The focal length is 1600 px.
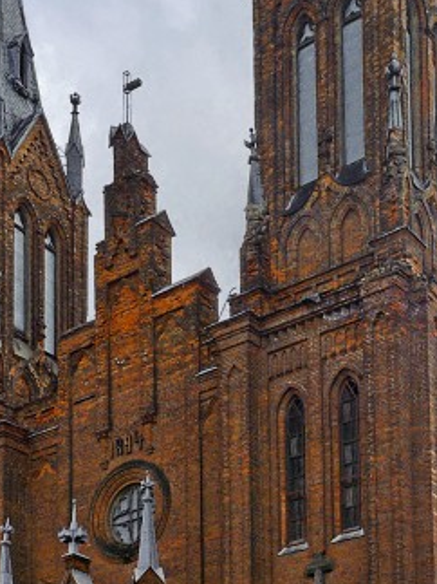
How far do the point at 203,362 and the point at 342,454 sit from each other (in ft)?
17.0

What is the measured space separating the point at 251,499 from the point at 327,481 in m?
1.96

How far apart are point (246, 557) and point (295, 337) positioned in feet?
17.4

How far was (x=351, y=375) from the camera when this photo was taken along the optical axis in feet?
120

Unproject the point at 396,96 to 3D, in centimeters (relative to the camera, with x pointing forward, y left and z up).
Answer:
(3816, -425, 466)

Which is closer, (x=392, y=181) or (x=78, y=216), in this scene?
(x=392, y=181)

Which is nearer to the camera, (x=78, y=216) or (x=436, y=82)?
(x=436, y=82)

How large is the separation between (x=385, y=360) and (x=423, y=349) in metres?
0.88

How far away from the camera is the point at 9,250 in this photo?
47795 millimetres

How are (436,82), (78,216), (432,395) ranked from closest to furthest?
(432,395) < (436,82) < (78,216)

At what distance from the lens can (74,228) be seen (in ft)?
166

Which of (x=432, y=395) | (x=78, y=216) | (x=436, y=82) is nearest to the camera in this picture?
(x=432, y=395)

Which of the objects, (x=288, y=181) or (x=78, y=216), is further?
(x=78, y=216)

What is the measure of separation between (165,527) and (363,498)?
6325 millimetres

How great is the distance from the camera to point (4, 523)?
4258 cm

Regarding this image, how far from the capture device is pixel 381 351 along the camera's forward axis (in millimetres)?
35676

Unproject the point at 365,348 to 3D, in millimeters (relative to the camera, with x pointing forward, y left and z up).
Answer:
(36122, -3327, -1265)

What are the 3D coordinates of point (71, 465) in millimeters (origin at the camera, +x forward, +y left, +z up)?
(42802, 3918, -4618)

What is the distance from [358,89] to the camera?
39985 millimetres

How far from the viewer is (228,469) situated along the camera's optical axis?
3760 cm

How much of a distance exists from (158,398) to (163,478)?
6.82 feet

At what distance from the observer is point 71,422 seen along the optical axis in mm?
43140

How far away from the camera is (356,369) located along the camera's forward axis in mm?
36442
